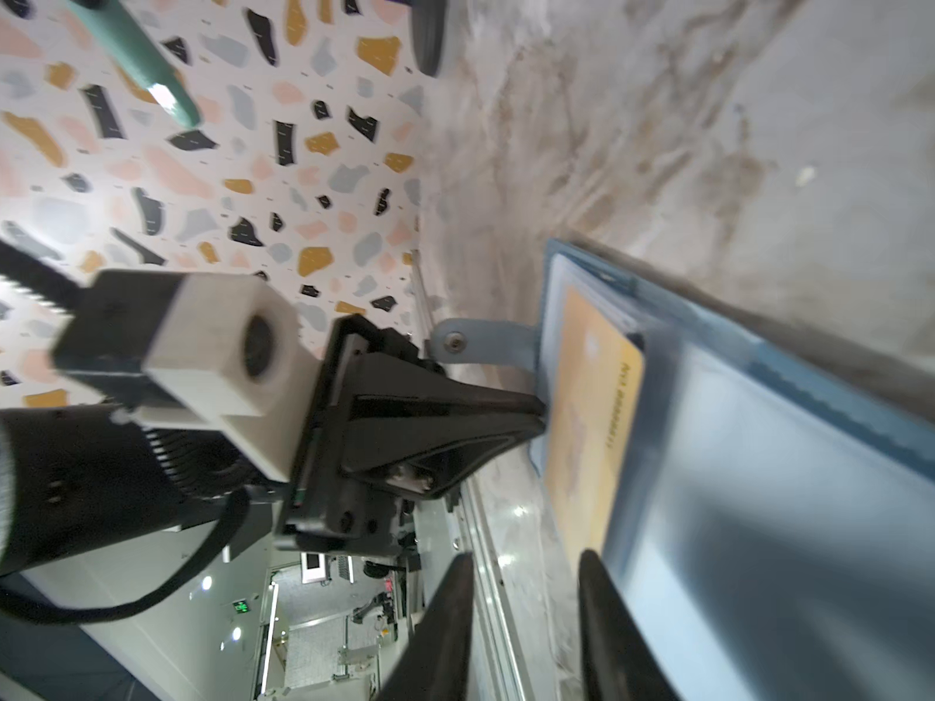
**Question:** how far left-right is the card near [587, 423] relative to the hand
[centimetres]
**Answer:** Right by 2.1 cm

**Question:** Horizontally speaking, is the holder near [822, 485] right of the tool tip?
**Answer:** Yes

**Question:** in the cam frame, jaws up or down toward the holder near [822, 485]
**Answer:** Up

